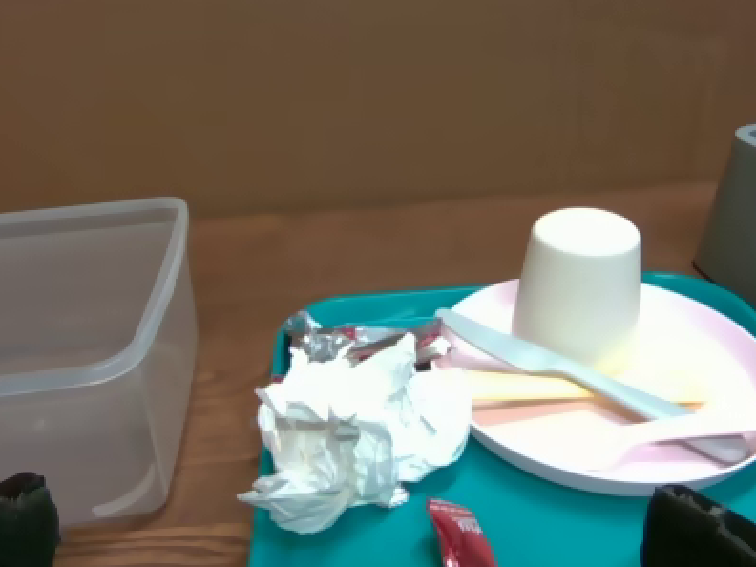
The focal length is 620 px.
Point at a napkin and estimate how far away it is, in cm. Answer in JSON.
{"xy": [363, 422], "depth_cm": 26.4}
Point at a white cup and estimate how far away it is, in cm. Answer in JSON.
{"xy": [581, 279], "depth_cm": 32.7}
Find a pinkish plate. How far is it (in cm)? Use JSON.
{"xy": [703, 361], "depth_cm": 36.3}
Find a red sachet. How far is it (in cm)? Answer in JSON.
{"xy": [470, 566], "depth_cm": 24.5}
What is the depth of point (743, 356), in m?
0.349
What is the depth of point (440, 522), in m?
0.261
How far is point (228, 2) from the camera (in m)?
0.518
